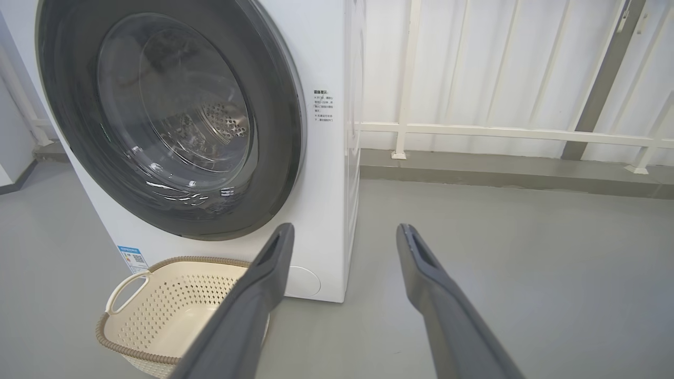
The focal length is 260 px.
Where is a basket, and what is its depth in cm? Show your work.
Location: (148, 330)
Opposite edges: (124, 356), (197, 257)
Apparent size = √((197 − 124)² + (356 − 257)²) = 123 px
Real size ≈ 22.0 cm
Depth = focal length × real size ÷ apparent size = 260 × 22.0 ÷ 123 = 46.5 cm
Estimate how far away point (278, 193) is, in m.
0.429
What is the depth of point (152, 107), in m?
0.453
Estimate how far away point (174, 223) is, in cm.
50.0
